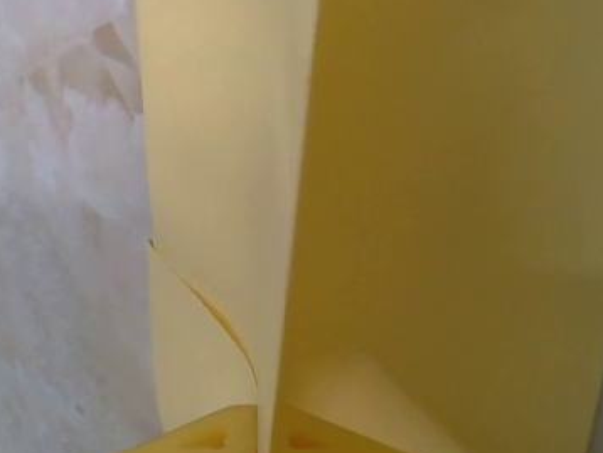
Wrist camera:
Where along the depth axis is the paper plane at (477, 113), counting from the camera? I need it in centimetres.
8.0 cm
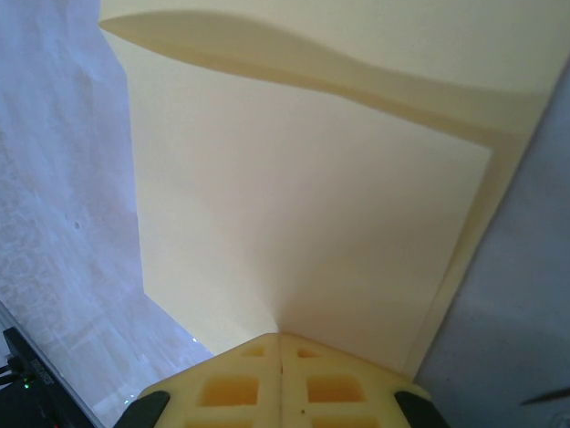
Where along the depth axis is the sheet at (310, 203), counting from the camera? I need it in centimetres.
7.1 cm
